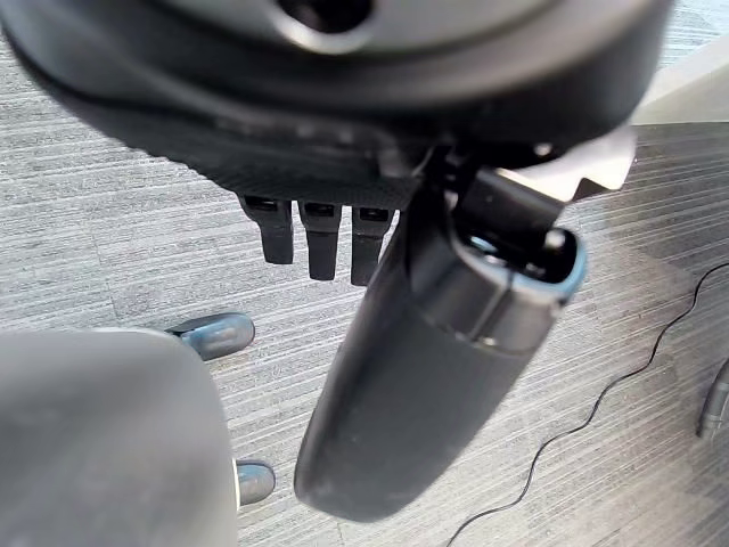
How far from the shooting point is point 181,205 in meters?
0.59

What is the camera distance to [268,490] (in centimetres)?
59.0

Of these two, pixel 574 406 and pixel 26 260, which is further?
pixel 574 406

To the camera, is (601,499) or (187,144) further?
(601,499)

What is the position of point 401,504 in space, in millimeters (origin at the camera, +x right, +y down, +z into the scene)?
(5, 56, 90)

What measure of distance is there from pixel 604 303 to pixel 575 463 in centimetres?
38.9

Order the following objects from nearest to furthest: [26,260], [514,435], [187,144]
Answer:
1. [187,144]
2. [26,260]
3. [514,435]

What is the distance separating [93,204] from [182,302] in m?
0.20

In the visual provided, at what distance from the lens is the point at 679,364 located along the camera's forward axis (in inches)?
37.64

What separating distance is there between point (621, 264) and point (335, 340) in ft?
2.53

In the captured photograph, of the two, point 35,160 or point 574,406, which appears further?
point 574,406

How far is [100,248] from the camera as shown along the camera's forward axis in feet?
1.79

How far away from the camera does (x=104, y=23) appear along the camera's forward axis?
0.05 metres

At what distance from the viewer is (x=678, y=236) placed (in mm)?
988

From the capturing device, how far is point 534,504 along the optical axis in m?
0.77

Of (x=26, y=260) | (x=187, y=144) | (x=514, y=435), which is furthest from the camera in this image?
(x=514, y=435)

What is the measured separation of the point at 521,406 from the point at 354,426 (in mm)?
808

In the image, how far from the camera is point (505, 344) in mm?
60

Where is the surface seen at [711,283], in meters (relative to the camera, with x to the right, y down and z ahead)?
(0.973, -0.008, 1.024)

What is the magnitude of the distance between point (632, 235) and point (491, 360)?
3.583 ft

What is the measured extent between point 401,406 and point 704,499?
139.1 centimetres

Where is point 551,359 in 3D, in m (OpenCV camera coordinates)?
(0.399, 0.171, 0.813)

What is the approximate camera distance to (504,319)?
57 millimetres
